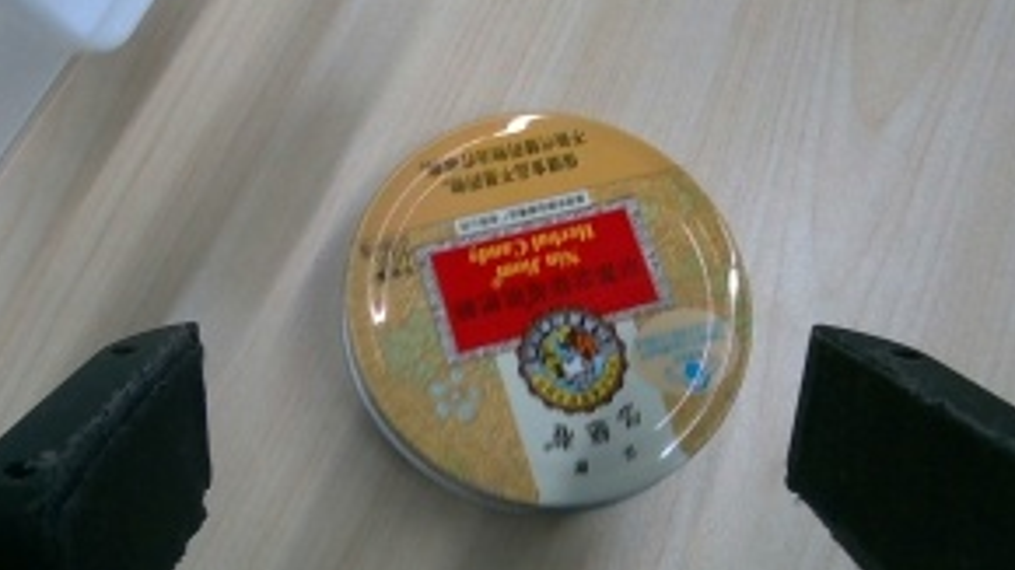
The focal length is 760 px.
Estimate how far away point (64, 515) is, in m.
0.063
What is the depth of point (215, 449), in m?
0.140
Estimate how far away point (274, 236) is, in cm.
15.2
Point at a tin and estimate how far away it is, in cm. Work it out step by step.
Location: (547, 305)
Edges: (344, 312), (750, 312)
Size in the image = 750 - 344 = 406 px
Real size ≈ 6.9 cm
Depth = focal length × real size / size in the image = 760 × 6.9 / 406 = 12.9 cm
